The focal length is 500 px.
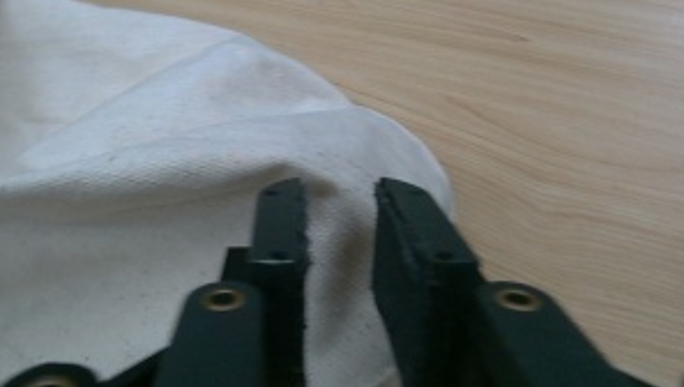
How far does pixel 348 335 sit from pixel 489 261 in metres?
0.078

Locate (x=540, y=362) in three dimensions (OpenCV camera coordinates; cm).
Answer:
(2.3, 1.9, 6.0)

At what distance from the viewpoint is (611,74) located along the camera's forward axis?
24.1cm

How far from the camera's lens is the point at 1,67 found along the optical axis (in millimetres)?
182

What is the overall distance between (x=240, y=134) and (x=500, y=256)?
4.02 inches

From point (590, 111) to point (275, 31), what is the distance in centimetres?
15.6

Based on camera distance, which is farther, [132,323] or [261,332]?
[132,323]

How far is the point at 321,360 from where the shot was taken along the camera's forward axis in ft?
0.379

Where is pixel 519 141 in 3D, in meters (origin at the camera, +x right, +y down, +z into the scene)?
(0.073, -0.022, 0.214)

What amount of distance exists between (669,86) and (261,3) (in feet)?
0.675

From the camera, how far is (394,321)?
0.088 m

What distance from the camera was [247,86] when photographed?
0.166 metres

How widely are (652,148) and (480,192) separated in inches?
2.96

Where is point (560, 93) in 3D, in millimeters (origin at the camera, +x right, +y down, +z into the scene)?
(97, -45, 233)

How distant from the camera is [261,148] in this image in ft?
0.409

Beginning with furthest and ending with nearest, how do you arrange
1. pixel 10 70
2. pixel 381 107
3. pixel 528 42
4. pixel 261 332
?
pixel 528 42 > pixel 381 107 > pixel 10 70 > pixel 261 332

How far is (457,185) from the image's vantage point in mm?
199

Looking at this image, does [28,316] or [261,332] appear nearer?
[261,332]

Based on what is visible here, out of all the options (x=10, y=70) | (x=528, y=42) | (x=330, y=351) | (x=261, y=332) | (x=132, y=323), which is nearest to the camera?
(x=261, y=332)

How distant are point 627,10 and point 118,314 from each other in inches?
11.20

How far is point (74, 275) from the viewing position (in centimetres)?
14.6

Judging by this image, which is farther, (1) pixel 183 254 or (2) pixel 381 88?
(2) pixel 381 88

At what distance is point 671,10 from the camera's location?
274 mm
